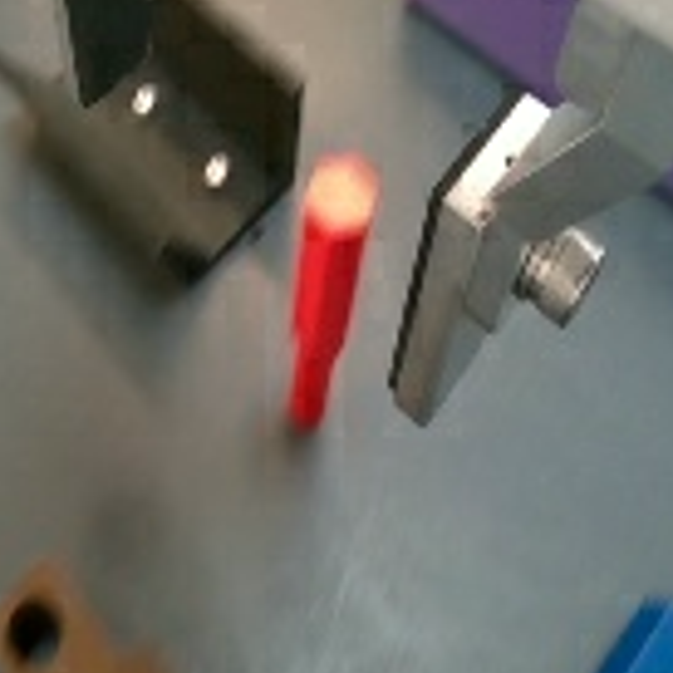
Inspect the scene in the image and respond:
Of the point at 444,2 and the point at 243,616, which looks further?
the point at 444,2

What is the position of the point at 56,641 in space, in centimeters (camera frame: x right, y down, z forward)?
(-10.1, 8.3, 26.5)

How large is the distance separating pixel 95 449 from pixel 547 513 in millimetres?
181

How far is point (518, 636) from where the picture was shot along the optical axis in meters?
0.295

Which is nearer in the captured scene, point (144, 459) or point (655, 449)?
point (144, 459)

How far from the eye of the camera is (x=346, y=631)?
286mm

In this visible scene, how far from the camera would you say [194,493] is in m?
0.299

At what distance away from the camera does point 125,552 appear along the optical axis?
285 mm

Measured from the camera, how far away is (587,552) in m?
0.313

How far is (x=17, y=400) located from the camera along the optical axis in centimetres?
30.5

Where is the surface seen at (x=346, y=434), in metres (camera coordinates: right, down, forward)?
(0.003, 0.030, 0.320)

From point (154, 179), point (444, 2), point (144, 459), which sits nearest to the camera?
point (144, 459)

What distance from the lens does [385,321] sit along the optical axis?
0.346 m

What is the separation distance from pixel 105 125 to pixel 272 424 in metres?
0.146

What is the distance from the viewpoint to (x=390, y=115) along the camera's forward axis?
0.400 m

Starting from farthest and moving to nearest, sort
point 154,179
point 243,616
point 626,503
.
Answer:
point 154,179, point 626,503, point 243,616

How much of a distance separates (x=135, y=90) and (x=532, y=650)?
10.38 inches

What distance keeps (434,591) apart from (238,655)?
7.7 cm

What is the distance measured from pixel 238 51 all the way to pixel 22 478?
16.9 centimetres

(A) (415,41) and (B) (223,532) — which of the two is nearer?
(B) (223,532)

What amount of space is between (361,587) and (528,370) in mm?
107

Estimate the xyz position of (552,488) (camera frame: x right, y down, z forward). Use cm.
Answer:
(8.5, 4.6, 32.3)

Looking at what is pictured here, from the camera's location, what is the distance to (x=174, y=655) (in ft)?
0.893
